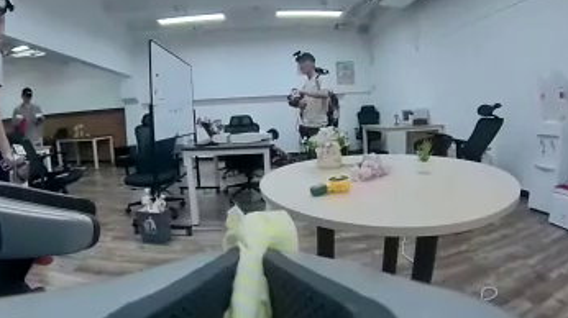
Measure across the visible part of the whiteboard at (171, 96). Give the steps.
Physical size ~ 91.0 cm
Edges: (169, 52), (173, 137)
Apparent size = sqrt((173 - 169)**2 + (137 - 52)**2) = 85 px
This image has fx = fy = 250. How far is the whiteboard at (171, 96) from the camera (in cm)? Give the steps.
Distance = focal length * physical size / apparent size = 250 * 91.0 / 85 = 267.6 cm
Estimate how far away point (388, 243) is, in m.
1.119
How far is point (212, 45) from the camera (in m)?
5.489
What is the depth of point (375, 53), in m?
5.510
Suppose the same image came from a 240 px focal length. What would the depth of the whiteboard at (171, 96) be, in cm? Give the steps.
Distance = focal length * physical size / apparent size = 240 * 91.0 / 85 = 256.9 cm
